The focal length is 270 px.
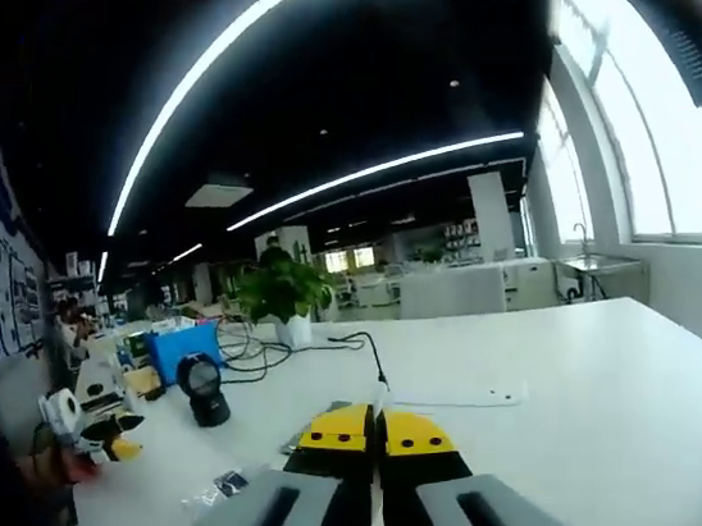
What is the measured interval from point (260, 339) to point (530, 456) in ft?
3.501

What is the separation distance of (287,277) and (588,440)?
86.8 cm

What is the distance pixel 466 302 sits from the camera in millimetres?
989

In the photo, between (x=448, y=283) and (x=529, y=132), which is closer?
(x=448, y=283)

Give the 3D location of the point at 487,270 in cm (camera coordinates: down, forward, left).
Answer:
(2.6, 96.4, -52.7)

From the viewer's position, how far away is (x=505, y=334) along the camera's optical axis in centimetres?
62.6

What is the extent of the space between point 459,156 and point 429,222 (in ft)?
4.643

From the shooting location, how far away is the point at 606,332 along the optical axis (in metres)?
0.416

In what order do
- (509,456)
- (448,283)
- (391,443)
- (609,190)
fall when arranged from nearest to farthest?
(391,443) → (509,456) → (448,283) → (609,190)

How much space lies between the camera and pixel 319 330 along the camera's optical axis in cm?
111.3

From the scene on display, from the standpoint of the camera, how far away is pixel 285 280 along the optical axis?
34.27 inches

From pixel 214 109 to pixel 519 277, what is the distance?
3666mm

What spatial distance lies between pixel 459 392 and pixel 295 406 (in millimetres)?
309

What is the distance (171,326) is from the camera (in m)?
0.646

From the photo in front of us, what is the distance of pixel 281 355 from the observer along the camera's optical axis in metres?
0.841

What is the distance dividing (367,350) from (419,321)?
0.305 meters

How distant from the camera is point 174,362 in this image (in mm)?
632

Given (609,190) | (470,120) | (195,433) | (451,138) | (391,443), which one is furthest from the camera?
(451,138)

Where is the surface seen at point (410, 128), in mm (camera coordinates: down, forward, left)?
(-1792, 3226, -732)

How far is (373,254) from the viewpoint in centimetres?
518.1

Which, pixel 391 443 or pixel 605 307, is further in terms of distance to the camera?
pixel 605 307

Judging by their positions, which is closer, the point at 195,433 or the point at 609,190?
the point at 195,433

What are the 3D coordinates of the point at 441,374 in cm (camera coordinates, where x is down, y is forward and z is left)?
(22.7, 49.8, -17.9)
